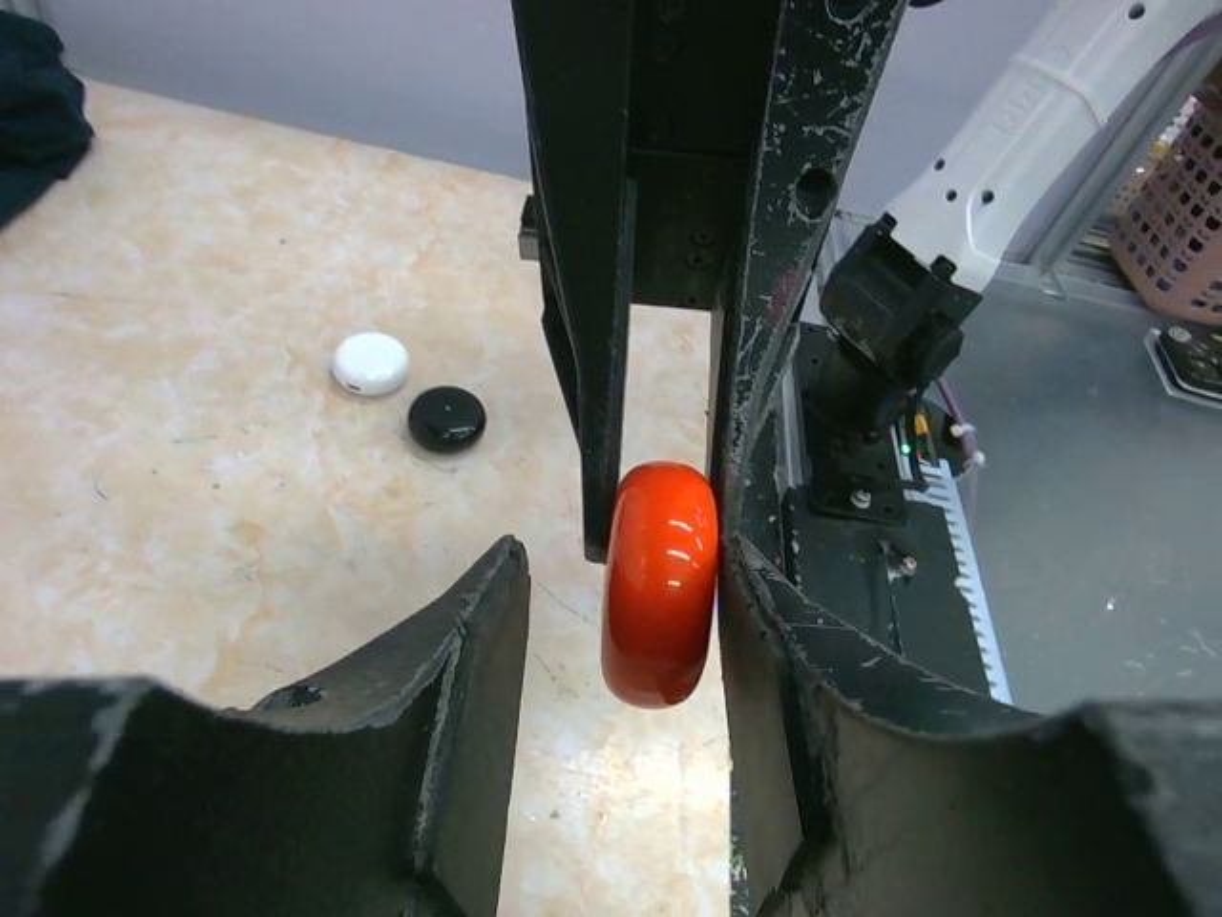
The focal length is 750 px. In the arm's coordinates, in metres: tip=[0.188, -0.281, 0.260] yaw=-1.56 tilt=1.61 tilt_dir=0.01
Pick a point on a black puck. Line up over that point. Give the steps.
Black puck: pixel (447, 419)
Going straight down, the gripper lands at: (625, 555)
Offset right in the picture ≈ -0.085 m
Offset up in the picture ≈ 0.244 m
Picture right, in the arm's axes = (cos(yaw), sin(yaw)) = (cos(-1.56), sin(-1.56)) = (0.011, -1.000)
Picture up, in the arm's axes = (-sin(yaw), cos(yaw)) = (1.000, 0.011)
Move = offset right × picture right + offset up × picture up = -0.085 × (0.011, -1.000) + 0.244 × (1.000, 0.011) = (0.243, 0.088) m
Goal = tip + move = (0.188, -0.281) + (0.243, 0.088) = (0.431, -0.193) m
Length of the move = √(0.243² + 0.088²) = 0.258 m
Lined up already (within 0.02 m)? 0.258 ≥ 0.02, so no
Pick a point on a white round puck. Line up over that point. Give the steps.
White round puck: pixel (371, 362)
Going straight down, the gripper lands at: (625, 555)
Offset right in the picture ≈ -0.141 m
Offset up in the picture ≈ 0.285 m
Picture right, in the arm's axes = (cos(yaw), sin(yaw)) = (cos(-1.56), sin(-1.56)) = (0.011, -1.000)
Picture up, in the arm's axes = (-sin(yaw), cos(yaw)) = (1.000, 0.011)
Move = offset right × picture right + offset up × picture up = -0.141 × (0.011, -1.000) + 0.285 × (1.000, 0.011) = (0.283, 0.144) m
Goal = tip + move = (0.188, -0.281) + (0.283, 0.144) = (0.471, -0.137) m
Length of the move = √(0.283² + 0.144²) = 0.318 m
Lined up already (within 0.02 m)? 0.318 ≥ 0.02, so no
